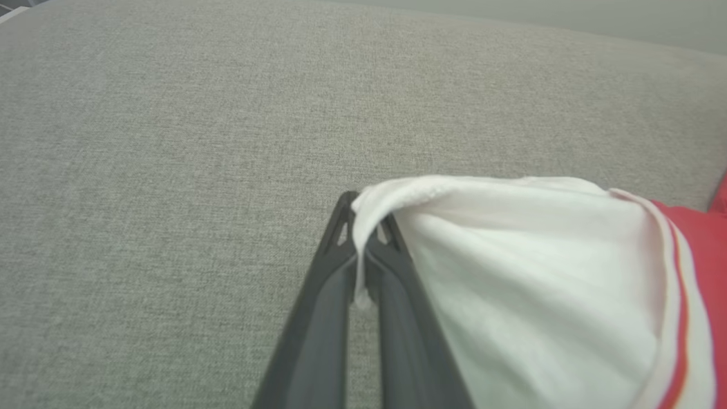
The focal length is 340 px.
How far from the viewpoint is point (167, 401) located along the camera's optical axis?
117 millimetres

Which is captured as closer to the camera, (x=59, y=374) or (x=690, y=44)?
(x=59, y=374)

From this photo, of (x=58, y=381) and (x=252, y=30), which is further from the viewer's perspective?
(x=252, y=30)

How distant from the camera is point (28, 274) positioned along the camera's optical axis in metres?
0.13

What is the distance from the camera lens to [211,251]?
146mm

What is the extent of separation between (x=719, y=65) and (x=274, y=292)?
502 mm

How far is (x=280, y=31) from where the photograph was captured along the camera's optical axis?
260 millimetres

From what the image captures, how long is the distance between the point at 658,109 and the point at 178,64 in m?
0.35

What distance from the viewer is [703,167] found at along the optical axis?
216mm

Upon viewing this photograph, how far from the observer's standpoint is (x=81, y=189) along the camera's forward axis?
0.16 m

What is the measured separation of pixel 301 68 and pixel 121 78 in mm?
118

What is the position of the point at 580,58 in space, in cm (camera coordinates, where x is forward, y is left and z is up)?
(29.3, -19.3, 13.0)

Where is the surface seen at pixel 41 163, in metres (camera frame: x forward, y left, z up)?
(0.162, 0.168, 0.021)

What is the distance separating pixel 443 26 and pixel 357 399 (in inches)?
12.02

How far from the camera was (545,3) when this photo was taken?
52.1cm

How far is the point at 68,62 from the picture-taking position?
214 millimetres
